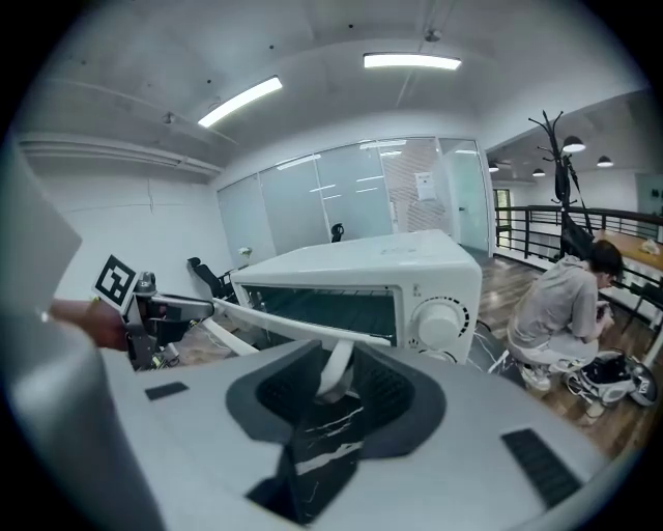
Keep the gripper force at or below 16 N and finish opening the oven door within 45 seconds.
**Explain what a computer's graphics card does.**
A graphics card processes and produces the images that a computer sends to its display.

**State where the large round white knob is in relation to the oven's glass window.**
The large round white knob is to the right of the glass window on the oven's front.

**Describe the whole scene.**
A white countertop oven with a dark glass window and a round knob stands in front of a dark gripper in a bright, white-walled room. A person in a light top is crouched on the right near a bag on a wooden floor, beside a black railing and a coat stand. Glass partitions line the back, and part of a robot arm with a black-and-white square marker is on the left.

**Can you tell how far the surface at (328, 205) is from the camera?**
8.5 ft.

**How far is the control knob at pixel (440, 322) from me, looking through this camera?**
0.4 ft.

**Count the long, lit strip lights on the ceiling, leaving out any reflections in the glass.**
There are two long, lit strip lights on the ceiling.

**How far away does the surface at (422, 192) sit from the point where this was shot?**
7.7 ft.

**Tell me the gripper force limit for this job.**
The gripper force limit is 16 N.

